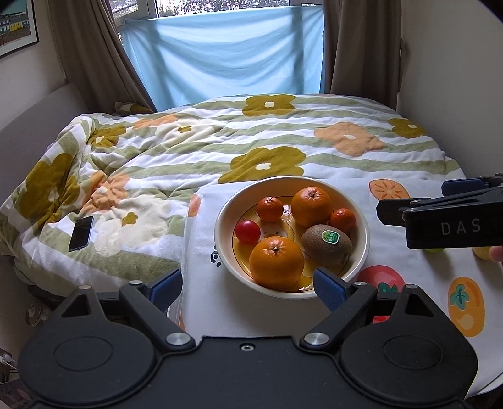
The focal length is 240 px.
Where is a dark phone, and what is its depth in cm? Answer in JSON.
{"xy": [79, 240], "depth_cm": 58.1}
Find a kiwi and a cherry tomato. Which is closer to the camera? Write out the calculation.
Kiwi: at (330, 249), depth ~ 25.2 cm
Cherry tomato: at (247, 230), depth ~ 29.6 cm
Compare the depths: 25.2 < 29.6
Closer to the camera: kiwi
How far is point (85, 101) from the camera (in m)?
1.167
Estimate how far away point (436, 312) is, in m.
0.062
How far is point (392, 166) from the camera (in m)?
0.706
